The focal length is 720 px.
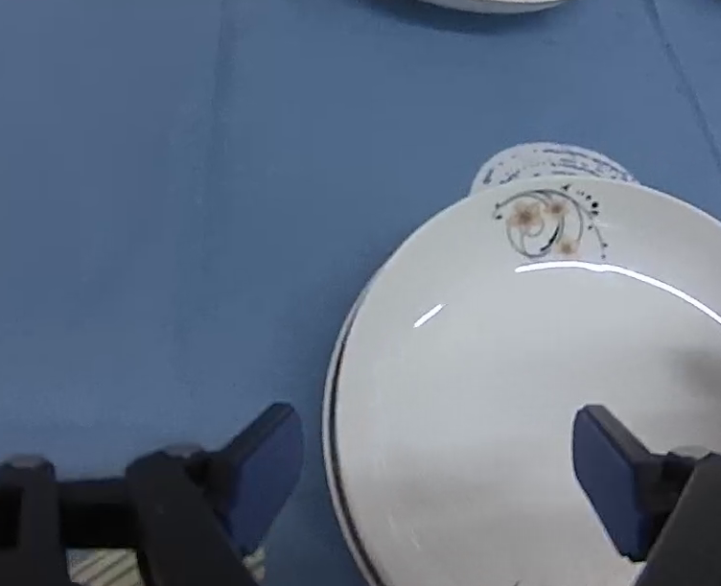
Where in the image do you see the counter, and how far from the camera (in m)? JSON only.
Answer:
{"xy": [97, 184], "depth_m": 0.254}

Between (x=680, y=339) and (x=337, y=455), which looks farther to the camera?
(x=680, y=339)

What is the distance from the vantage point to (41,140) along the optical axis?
25.9 cm

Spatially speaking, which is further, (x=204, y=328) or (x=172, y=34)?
(x=172, y=34)

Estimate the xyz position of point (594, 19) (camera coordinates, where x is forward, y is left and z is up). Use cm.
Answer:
(36.3, -12.8, 15.3)

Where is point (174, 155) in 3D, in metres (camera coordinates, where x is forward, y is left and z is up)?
(0.267, 0.073, 0.052)

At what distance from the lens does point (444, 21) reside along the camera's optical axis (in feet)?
1.105

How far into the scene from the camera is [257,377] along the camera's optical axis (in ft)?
0.754

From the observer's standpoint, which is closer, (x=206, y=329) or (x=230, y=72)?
(x=206, y=329)

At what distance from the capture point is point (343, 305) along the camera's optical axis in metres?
0.248

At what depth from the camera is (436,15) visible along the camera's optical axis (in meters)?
0.338

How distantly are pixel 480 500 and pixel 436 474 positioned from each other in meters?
0.015

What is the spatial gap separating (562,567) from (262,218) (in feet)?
0.518

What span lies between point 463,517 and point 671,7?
1.144 feet

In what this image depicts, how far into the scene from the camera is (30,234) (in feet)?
0.784

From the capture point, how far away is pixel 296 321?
242mm

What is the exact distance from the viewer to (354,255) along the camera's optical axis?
25.9 cm

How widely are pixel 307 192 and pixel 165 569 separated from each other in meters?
0.208
